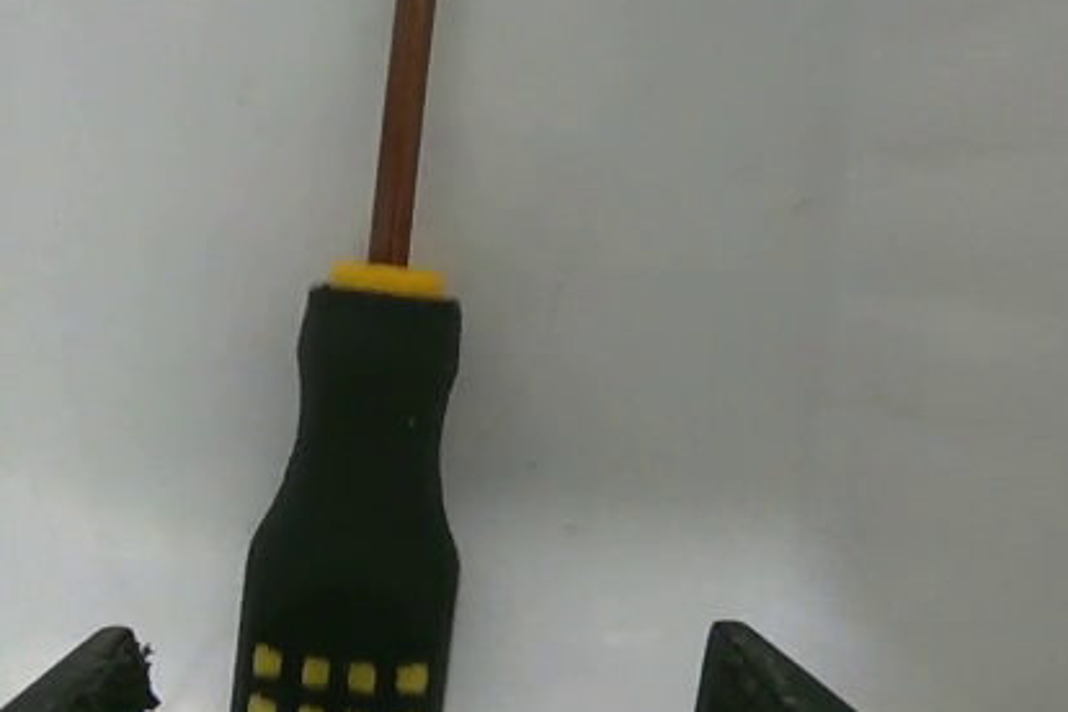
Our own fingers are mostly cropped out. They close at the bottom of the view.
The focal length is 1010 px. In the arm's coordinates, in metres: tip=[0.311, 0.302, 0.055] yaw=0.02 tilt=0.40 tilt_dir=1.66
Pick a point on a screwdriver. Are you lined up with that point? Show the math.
Screwdriver: at (349, 545)
Going straight down, the gripper lands at: (426, 622)
Offset right in the picture ~ -0.009 m
Offset up in the picture ~ 0.008 m
Picture right, in the arm's axes = (cos(yaw), sin(yaw)) = (cos(0.02), sin(0.02)) = (1.000, 0.020)
Picture up, in the arm's axes = (-sin(yaw), cos(yaw)) = (-0.020, 1.000)
Move = offset right * picture right + offset up * picture up = -0.009 * (1.000, 0.020) + 0.008 * (-0.020, 1.000) = (-0.009, 0.008) m
Target = tip + move = (0.311, 0.302) + (-0.009, 0.008) = (0.302, 0.310) m
Length of the move = sqrt((-0.009)**2 + 0.008**2) = 0.012 m
Lined up (within 0.02 m)? 0.012 < 0.02, so yes
